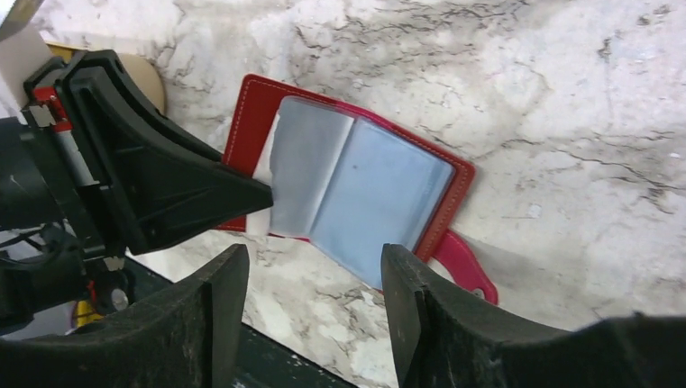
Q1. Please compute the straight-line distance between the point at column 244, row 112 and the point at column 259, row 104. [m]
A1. approx. 0.010 m

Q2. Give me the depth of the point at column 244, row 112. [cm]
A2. approx. 22.4 cm

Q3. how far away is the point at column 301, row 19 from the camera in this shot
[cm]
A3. approx. 26.8 cm

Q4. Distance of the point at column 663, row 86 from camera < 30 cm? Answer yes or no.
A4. yes

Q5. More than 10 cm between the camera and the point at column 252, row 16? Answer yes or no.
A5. yes

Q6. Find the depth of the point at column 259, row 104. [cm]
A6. approx. 22.4 cm

